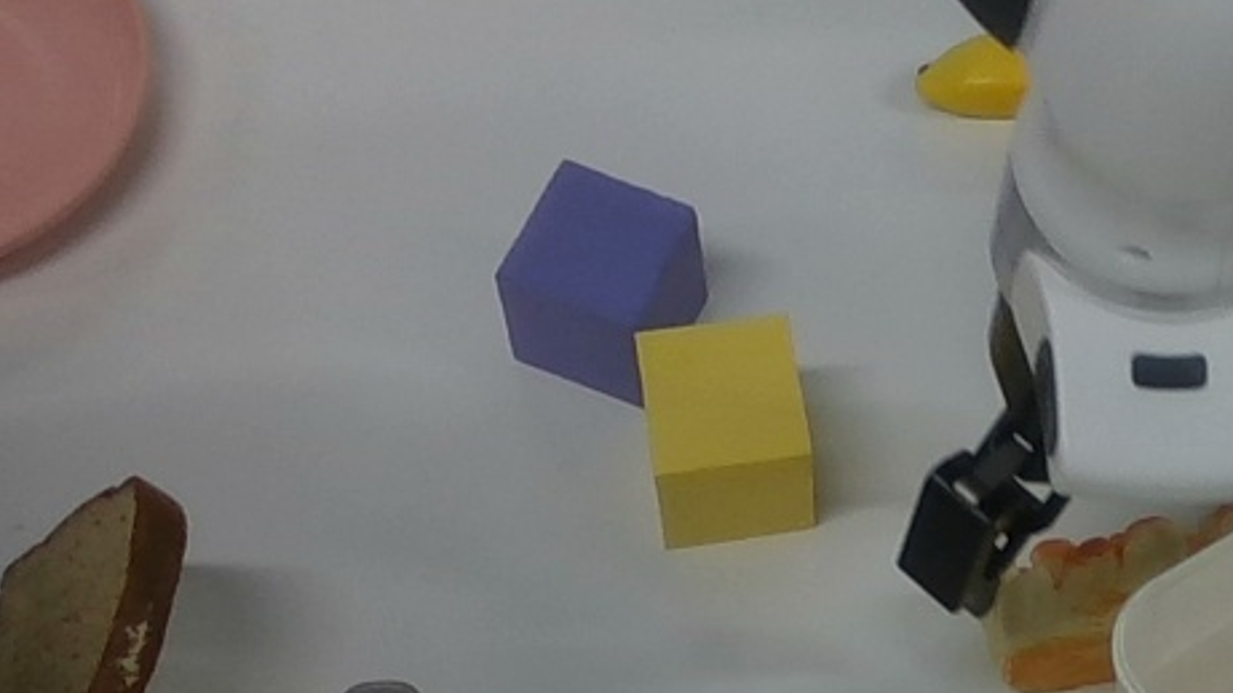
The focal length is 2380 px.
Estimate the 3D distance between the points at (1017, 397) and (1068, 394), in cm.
8.9
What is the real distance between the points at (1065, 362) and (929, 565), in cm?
14.9
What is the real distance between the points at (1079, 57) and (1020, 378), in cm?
15.8
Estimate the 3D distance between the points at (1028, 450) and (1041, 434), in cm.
1.6
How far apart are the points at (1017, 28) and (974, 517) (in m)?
0.170
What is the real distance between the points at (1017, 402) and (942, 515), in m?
0.044
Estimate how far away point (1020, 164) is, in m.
0.666
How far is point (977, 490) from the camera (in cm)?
75.9
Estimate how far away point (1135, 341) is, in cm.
66.7
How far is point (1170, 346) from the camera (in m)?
0.684
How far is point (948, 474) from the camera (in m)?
0.760
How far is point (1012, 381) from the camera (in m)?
0.748
